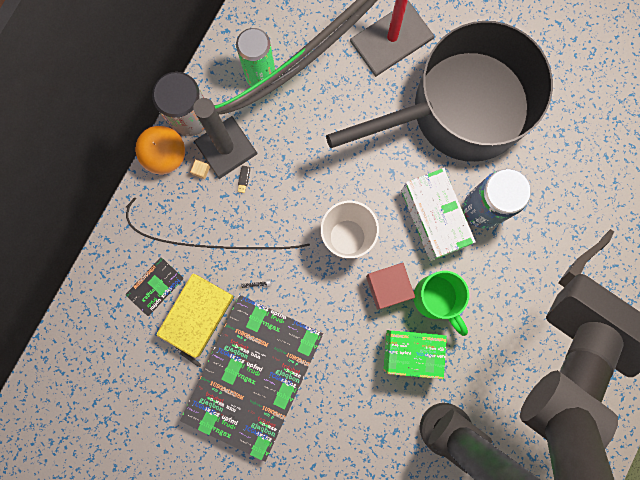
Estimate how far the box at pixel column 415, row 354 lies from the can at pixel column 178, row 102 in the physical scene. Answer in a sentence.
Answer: I get 53 centimetres.
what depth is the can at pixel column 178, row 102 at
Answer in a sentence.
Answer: The camera is 102 centimetres from the can at pixel column 178, row 102.
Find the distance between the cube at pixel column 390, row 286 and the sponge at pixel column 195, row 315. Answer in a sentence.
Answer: My estimate is 31 centimetres.
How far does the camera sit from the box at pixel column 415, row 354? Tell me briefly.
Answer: About 100 centimetres from the camera.
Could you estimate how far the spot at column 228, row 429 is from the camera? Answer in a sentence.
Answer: I'd estimate 103 centimetres.
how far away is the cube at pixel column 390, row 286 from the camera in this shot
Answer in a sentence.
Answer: It's roughly 103 centimetres from the lens.
